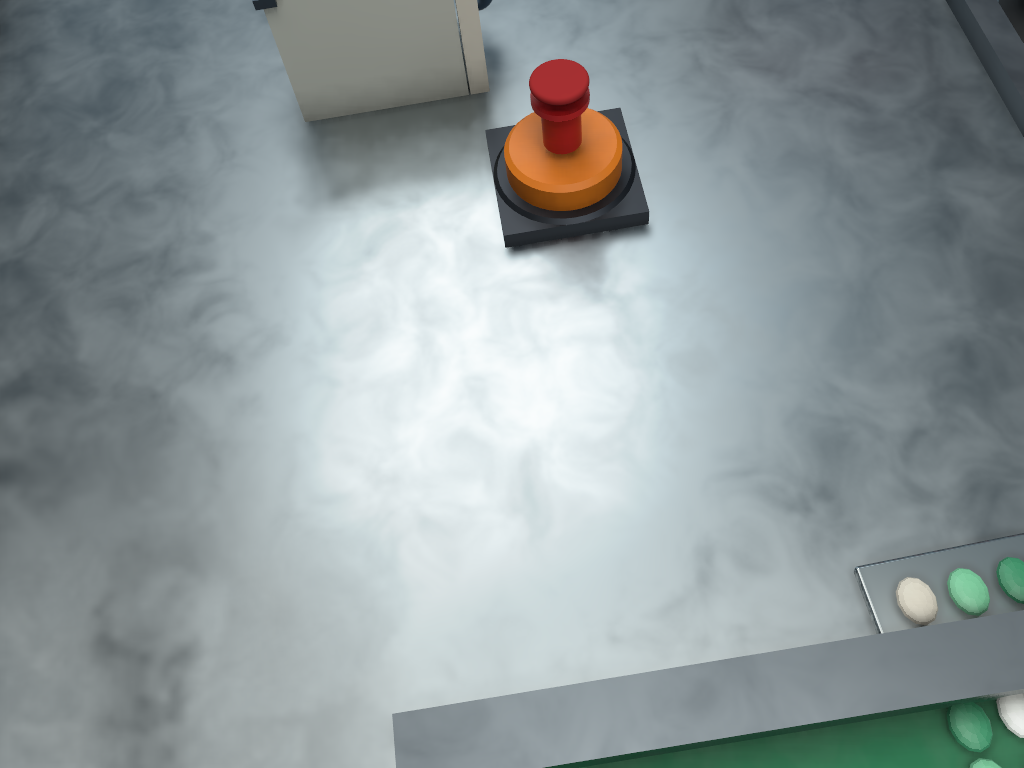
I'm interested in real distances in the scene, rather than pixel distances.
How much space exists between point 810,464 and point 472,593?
28.6 cm

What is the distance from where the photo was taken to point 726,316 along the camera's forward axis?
84.0 cm

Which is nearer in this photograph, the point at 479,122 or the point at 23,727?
the point at 23,727

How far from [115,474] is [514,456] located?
1.113 ft

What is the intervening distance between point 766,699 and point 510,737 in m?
0.174

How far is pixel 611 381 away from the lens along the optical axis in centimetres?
81.7

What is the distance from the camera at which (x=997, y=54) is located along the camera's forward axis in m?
0.935

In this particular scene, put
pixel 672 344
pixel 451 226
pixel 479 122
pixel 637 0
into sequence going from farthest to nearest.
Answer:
1. pixel 637 0
2. pixel 479 122
3. pixel 451 226
4. pixel 672 344

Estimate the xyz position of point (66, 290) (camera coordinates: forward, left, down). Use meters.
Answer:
(0.919, 0.426, -0.089)

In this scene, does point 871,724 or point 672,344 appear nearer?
point 871,724

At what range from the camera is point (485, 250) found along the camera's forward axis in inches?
35.42

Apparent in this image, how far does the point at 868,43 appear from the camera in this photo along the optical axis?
3.255 ft

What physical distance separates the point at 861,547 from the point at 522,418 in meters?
0.284

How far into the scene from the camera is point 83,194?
981 millimetres

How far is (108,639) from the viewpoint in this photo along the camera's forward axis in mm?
741

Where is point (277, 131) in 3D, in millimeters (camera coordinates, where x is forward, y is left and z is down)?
(1002, 245, -264)

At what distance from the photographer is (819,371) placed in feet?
2.640

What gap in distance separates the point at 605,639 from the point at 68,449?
0.487 metres

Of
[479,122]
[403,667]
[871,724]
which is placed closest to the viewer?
[871,724]

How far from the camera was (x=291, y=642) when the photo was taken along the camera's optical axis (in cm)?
72.7

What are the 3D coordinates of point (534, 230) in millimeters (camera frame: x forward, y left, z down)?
(884, -21, -141)

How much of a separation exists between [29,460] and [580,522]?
1.566ft

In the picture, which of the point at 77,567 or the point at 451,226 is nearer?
the point at 77,567
